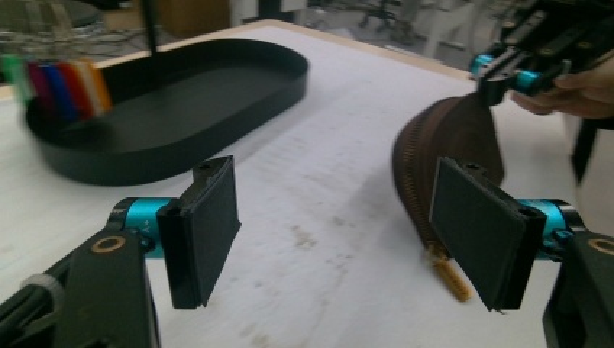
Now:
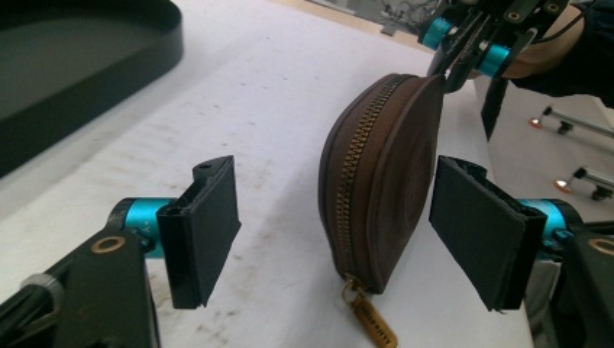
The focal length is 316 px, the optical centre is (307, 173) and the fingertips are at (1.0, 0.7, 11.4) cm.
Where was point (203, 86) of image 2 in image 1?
[322, 114]
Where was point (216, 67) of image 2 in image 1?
[331, 101]
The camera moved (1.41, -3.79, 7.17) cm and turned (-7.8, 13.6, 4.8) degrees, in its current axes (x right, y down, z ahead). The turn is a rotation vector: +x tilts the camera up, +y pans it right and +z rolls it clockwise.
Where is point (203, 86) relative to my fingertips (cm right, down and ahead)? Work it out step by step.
Match in image 1: (322, 114)
Lens distortion: small
Corrected for the turn = (322, 114) rotated by (7.8, -13.6, -4.8) degrees = (238, 68)
Disparity in x = 238 - 203 = 35 px
Pixels from centre = 238 - 307 = -69 px
Depth = (focal length * move right - pixels from centre * move ahead) / disparity = (316 * 1.41 - (-69) * 7.17) / 35 = (445.56 - (-494.73)) / 35 = 940.29 / 35 = 26.9 cm
Right of the camera = (x - centre x) * depth / focal length = (203 - 307) * 26.9 / 316 = -8.9 cm
Down from the camera = (y - centre y) * depth / focal length = (86 - 173) * 26.9 / 316 = -7.4 cm
From the fingertips = (right, down, depth) - fingertips = (-8.9, -7.4, 26.9) - (1.0, 0.7, 11.4) = (-9.9, -8.1, 15.5) cm
Between the fingers? no
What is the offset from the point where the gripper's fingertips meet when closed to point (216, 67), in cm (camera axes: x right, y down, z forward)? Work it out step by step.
Match in image 1: (331, 101)
Lens distortion: small
Corrected for the turn = (331, 101) rotated by (7.8, -13.6, -4.8) degrees = (246, 54)
Disparity in x = 246 - 216 = 30 px
Pixels from centre = 246 - 307 = -61 px
Depth = (focal length * move right - pixels from centre * move ahead) / disparity = (316 * 1.41 - (-61) * 7.17) / 30 = (445.56 - (-437.37)) / 30 = 882.93 / 30 = 29.4 cm
Right of the camera = (x - centre x) * depth / focal length = (216 - 307) * 29.4 / 316 = -8.5 cm
Down from the camera = (y - centre y) * depth / focal length = (67 - 173) * 29.4 / 316 = -9.9 cm
From the fingertips = (right, down, depth) - fingertips = (-8.5, -9.9, 29.4) - (1.0, 0.7, 11.4) = (-9.5, -10.6, 18.0) cm
Between the fingers? no
